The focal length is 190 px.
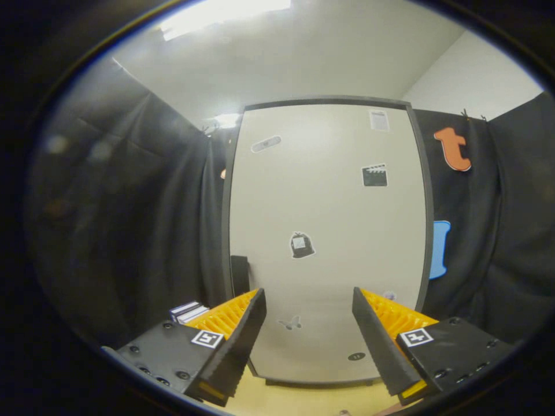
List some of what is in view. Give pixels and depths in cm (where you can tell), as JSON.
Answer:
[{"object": "shoe cabinet", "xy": [325, 231], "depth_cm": 29.0}, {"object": "pale wooden floor", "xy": [310, 399]}]

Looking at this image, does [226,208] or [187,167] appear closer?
[226,208]

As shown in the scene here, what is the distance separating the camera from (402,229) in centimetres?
25.5

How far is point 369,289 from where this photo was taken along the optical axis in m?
0.259

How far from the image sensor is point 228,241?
33.0cm

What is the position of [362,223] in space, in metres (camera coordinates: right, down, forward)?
(0.132, 0.028, 0.275)

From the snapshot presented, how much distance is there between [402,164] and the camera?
266 mm

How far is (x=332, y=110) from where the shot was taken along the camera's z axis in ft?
1.029

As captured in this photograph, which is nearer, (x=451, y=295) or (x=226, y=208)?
(x=226, y=208)

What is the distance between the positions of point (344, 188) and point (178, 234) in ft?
2.904

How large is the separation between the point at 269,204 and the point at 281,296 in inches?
7.14

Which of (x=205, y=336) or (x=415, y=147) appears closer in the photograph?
(x=205, y=336)

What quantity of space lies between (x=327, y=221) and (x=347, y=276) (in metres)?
0.110

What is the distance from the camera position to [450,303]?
451mm

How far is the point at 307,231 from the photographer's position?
0.297 m

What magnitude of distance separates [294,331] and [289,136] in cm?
41.6

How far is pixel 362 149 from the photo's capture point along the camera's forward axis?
288 mm

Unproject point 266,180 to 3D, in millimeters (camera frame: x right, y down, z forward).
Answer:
(-21, -54, 327)
